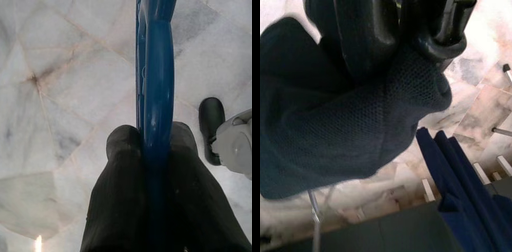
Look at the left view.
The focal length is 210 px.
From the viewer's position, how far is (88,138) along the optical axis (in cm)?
66.8

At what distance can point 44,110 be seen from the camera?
2.259 ft

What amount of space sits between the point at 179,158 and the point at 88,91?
609 mm

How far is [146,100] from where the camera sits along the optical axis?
0.225 feet

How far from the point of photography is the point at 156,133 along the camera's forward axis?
6.8 centimetres

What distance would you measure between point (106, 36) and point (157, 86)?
0.614 m

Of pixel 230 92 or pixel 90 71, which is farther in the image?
pixel 90 71

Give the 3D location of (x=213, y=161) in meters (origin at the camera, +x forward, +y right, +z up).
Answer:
(0.578, 0.243, -0.099)

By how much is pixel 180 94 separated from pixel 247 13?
0.889 ft

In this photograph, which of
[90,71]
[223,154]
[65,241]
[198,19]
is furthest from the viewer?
[65,241]

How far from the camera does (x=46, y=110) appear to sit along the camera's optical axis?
2.253ft

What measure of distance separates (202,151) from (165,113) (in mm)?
588

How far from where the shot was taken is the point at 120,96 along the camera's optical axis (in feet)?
2.078

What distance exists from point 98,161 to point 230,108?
1.378 feet

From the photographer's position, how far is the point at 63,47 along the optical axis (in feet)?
2.142

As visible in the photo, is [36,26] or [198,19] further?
[36,26]

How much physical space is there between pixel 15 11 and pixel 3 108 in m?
0.315

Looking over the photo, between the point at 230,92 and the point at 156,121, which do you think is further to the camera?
the point at 230,92

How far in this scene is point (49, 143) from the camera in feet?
2.284

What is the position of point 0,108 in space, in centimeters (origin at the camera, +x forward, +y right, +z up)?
(72.4, -42.8, 6.0)

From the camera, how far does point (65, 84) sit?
26.19 inches

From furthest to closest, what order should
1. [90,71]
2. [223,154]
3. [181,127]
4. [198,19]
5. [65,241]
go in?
[65,241] → [90,71] → [198,19] → [223,154] → [181,127]

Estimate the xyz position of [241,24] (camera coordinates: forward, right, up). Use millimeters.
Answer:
(550, 309, 269)
